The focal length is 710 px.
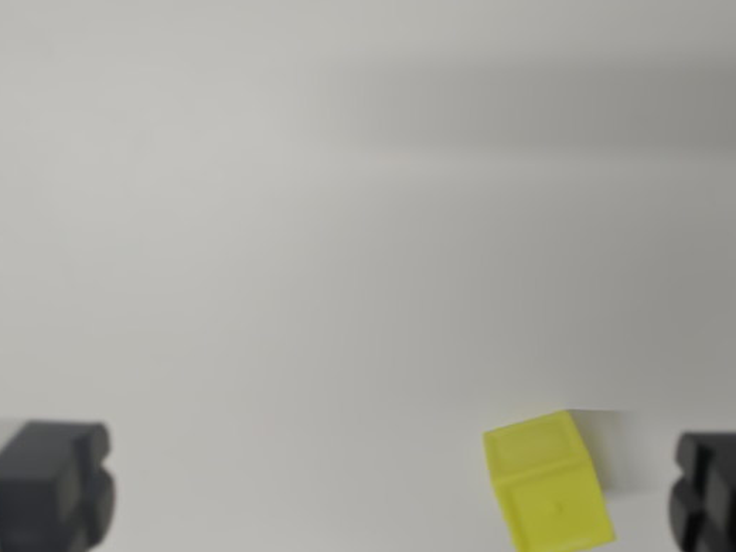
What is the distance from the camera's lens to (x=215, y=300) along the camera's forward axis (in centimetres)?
42.6

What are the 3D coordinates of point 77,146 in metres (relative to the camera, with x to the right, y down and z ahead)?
(-0.162, -0.073, 0.409)

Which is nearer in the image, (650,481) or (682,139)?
(682,139)

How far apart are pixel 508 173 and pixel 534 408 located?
142 millimetres

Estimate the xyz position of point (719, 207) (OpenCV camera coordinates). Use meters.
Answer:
(0.196, -0.038, 0.392)

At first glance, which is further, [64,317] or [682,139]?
[64,317]

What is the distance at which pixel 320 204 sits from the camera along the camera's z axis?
1.337 feet

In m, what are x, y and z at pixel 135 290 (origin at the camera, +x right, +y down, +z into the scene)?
(-0.136, 0.009, 0.428)

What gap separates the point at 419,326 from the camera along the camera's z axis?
421mm

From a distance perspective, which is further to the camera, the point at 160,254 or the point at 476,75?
the point at 160,254

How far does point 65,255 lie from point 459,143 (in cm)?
23.6

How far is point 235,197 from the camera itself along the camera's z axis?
0.410 m

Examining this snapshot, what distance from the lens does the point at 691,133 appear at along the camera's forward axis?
0.384 m

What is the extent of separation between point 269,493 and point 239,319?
0.114 metres

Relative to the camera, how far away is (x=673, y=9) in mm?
369

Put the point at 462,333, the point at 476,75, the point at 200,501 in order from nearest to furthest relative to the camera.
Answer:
1. the point at 476,75
2. the point at 462,333
3. the point at 200,501

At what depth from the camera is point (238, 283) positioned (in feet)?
1.386

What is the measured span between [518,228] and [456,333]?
2.81 inches

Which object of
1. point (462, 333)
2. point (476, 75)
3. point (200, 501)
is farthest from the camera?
point (200, 501)

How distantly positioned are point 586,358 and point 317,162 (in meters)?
0.194

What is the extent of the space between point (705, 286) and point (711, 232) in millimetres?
31

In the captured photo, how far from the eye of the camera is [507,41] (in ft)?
1.244

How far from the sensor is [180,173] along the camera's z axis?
1.342ft
